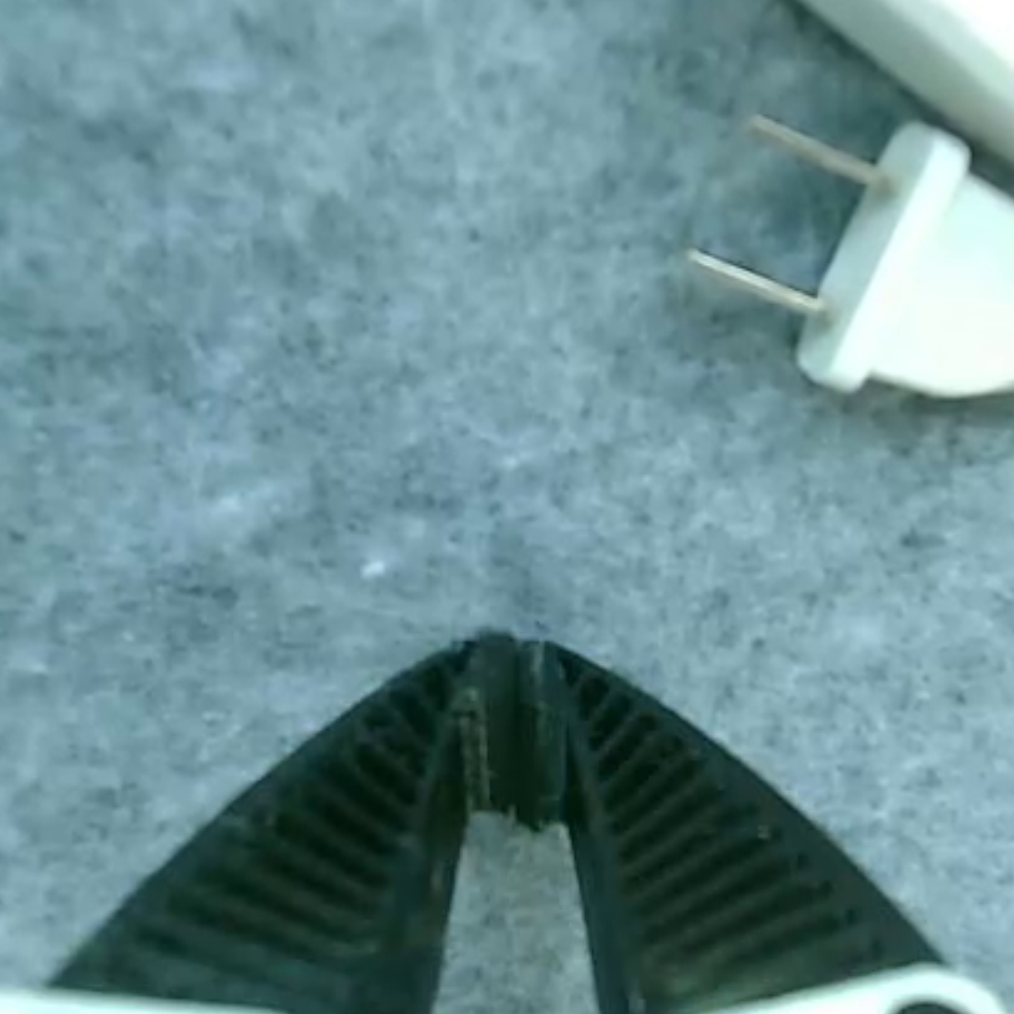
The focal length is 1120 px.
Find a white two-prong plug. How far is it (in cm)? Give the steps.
Pixel: (953, 294)
Opposite edges: (947, 396), (974, 177)
Apparent size = √((974 - 947)² + (396 - 177)²) = 221 px
Actual size ≈ 2.0 cm
Depth = focal length × actual size / apparent size = 1120 × 2.0 / 221 = 10.1 cm
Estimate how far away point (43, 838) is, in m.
0.125
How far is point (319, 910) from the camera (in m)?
0.085
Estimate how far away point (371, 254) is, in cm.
10.9
